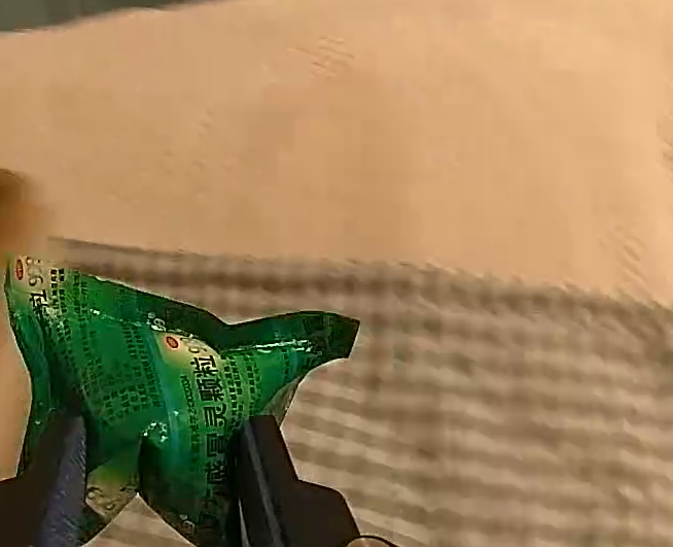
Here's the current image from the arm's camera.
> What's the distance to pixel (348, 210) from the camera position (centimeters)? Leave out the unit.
44.7
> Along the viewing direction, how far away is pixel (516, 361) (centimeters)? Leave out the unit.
37.0
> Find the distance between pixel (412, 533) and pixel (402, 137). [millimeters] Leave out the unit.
282
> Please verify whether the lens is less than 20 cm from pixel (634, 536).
No.
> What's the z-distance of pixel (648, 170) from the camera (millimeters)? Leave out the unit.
449
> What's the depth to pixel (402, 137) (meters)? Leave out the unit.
0.469
